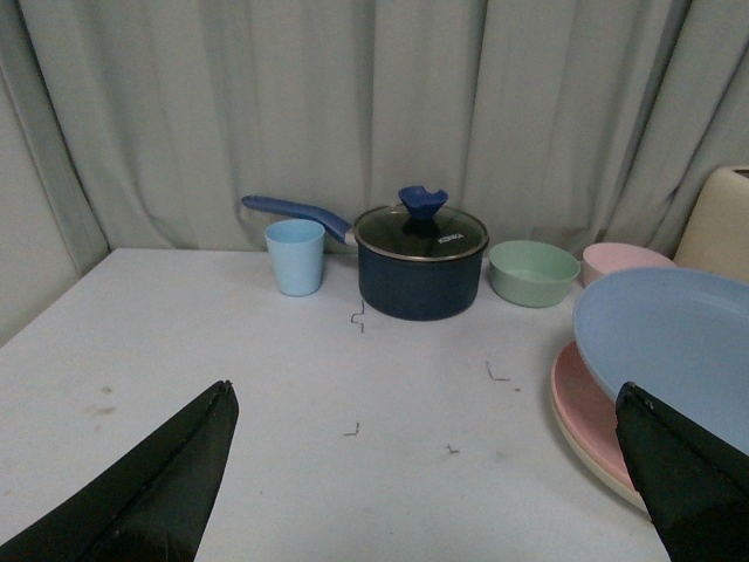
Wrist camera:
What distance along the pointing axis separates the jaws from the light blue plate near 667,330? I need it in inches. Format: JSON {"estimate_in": 10.9}
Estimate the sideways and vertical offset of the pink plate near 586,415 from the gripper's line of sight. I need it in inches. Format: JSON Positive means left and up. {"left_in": -7.2, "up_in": -9.4}
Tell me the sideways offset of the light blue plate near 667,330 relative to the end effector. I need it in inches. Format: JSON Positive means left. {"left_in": -10.5}
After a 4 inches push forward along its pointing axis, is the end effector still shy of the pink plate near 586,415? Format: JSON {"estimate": true}
